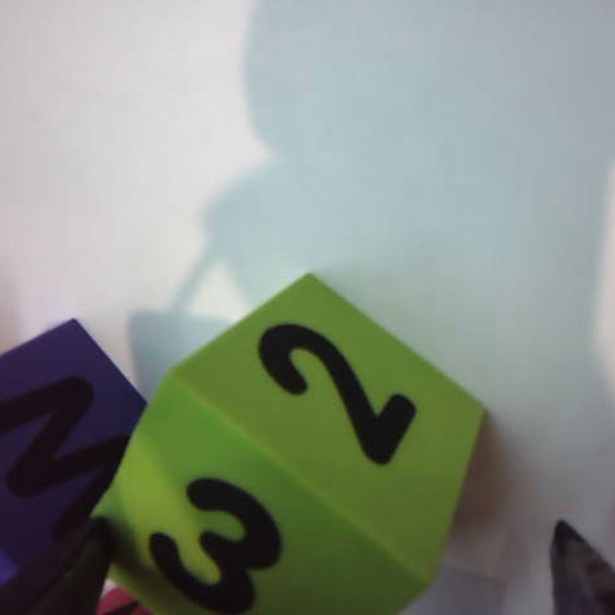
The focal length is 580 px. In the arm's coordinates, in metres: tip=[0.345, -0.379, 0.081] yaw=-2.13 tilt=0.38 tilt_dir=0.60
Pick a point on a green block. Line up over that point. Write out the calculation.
Green block: at (288, 479)
Spot straight below the gripper: (326, 542)
Error right in the picture ~ -0.002 m
Error up in the picture ~ 0.019 m
Picture right, in the arm's axes = (cos(yaw), sin(yaw)) = (cos(-2.13), sin(-2.13)) = (-0.531, -0.848)
Picture up, in the arm's axes = (-sin(yaw), cos(yaw)) = (0.848, -0.531)
Move = error right * picture right + error up * picture up = -0.002 * (-0.531, -0.848) + 0.019 * (0.848, -0.531) = (0.017, -0.008) m
New position = tip + move = (0.345, -0.379) + (0.017, -0.008) = (0.362, -0.387) m
Distance to move = sqrt(0.017**2 + (-0.008)**2) = 0.019 m
Lined up before the move (within 0.02 m)? 0.019 < 0.02, so yes
